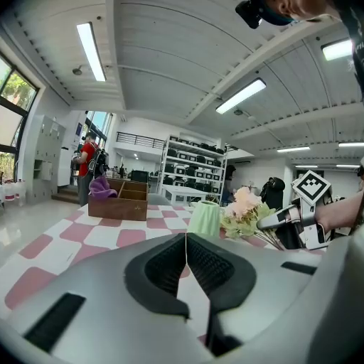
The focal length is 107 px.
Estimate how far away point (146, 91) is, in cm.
205.1
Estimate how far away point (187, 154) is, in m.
2.938
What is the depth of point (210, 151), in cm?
319.0
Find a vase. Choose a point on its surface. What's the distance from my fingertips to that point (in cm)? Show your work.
Where the fingertips would meet: pixel (192, 231), depth ≈ 11.0 cm
Vase: pixel (205, 217), depth ≈ 16.1 cm
Ahead = object depth - fingertip depth = 16.1 - 11.0 = 5.1 cm
Right of the fingertips ≈ 2.4 cm
Down from the fingertips ≈ 0.3 cm
Total distance = √(ahead² + right² + down²) = √(5.1² + 2.4² + 0.3²) = 5.6 cm
